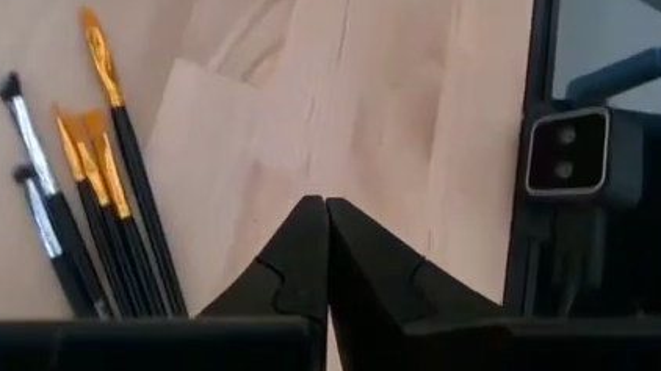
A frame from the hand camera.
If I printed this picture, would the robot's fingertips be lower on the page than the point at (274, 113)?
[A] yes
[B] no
A

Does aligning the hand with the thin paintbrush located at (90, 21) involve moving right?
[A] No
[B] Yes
A

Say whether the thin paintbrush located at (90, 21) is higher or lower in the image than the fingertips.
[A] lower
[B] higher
B

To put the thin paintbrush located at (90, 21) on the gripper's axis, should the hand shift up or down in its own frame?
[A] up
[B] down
A

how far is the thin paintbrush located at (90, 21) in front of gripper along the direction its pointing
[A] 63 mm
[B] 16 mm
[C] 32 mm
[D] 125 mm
D

